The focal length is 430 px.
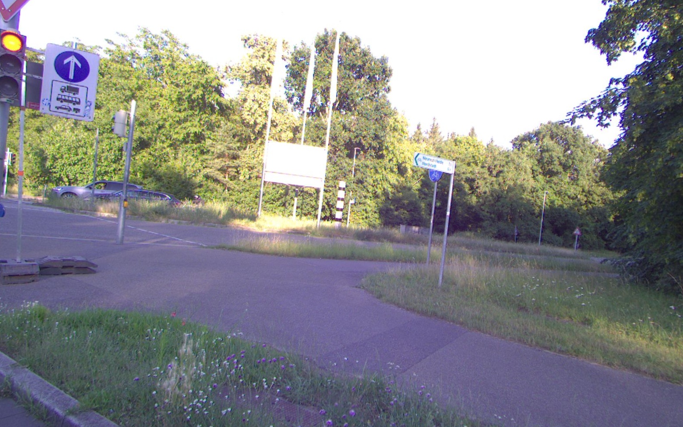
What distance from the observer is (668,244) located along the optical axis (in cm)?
960

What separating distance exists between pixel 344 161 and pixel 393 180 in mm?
8504

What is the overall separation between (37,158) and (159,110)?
15.1 meters

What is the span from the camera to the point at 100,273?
7.53 metres

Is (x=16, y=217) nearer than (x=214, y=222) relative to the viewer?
Yes

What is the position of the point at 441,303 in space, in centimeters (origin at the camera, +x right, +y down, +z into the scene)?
(171, 147, 724)

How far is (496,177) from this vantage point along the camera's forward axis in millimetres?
64544

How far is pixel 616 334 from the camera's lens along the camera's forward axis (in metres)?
6.23

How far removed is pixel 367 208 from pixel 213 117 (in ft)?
66.8

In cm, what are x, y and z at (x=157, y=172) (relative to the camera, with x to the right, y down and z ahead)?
(-1701, -365, 4186)

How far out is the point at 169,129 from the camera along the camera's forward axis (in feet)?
160

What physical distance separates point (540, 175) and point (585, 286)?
218ft

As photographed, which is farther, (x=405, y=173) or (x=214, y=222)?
(x=405, y=173)

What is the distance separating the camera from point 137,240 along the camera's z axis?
42.3 ft

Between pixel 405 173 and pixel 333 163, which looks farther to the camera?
pixel 405 173

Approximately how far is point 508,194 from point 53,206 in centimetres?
5548

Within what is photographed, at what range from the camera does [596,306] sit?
8008 millimetres

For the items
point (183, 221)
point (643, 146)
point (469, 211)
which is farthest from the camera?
point (469, 211)

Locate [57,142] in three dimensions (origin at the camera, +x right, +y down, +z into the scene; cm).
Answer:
(-2495, -597, 4040)

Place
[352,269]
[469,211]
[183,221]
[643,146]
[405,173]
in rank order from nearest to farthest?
[643,146] < [352,269] < [183,221] < [405,173] < [469,211]

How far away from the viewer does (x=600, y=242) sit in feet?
246

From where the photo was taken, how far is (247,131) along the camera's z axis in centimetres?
5240

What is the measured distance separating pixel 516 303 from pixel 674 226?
5.11m
